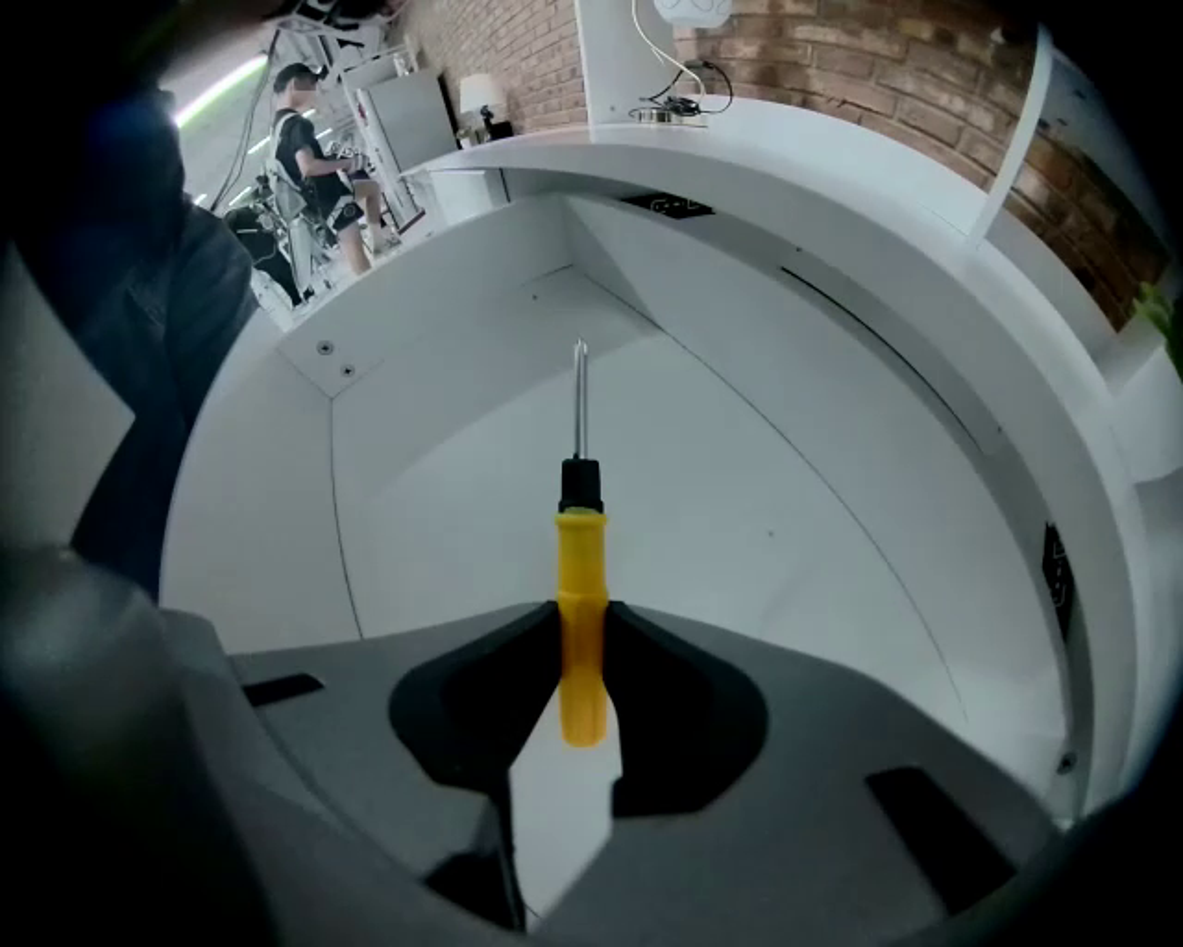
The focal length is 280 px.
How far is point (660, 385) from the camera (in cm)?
17.5
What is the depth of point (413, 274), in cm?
18.4
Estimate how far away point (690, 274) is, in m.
0.147
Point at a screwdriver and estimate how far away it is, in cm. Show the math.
Position in the image: (581, 553)
Endpoints: (559, 544), (605, 543)
Apparent size = √((605 − 559)² + (544 − 543)²) = 46 px
Real size ≈ 1.8 cm
Depth = focal length × real size / apparent size = 280 × 1.8 / 46 = 11.0 cm
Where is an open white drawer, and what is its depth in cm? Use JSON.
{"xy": [740, 539], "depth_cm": 13.0}
